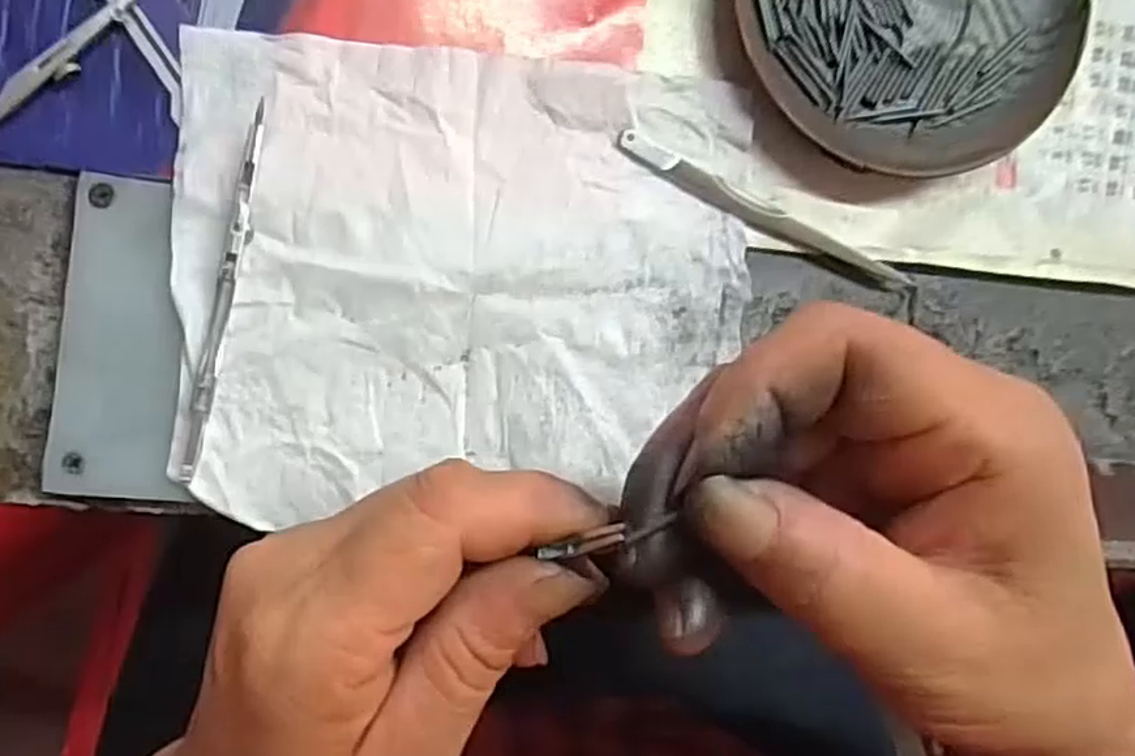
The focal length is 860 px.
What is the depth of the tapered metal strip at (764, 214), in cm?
27.8
